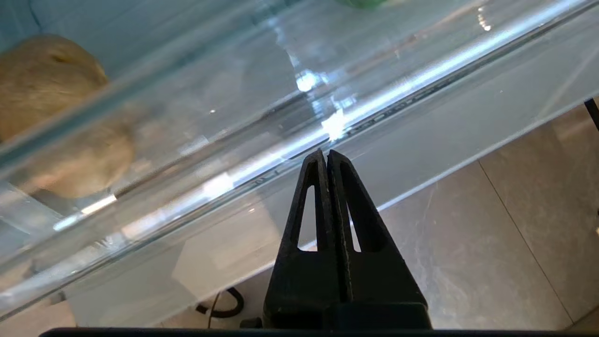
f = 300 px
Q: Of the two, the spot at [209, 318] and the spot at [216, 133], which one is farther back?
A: The spot at [209, 318]
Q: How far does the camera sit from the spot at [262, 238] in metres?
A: 0.253 m
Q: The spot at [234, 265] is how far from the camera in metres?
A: 0.259 m
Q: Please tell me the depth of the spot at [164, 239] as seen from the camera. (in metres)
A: 0.254 m
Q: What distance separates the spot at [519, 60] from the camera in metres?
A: 0.239 m
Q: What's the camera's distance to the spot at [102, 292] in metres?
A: 0.252 m
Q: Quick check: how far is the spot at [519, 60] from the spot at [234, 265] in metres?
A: 0.289 m
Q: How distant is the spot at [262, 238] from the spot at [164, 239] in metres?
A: 0.083 m
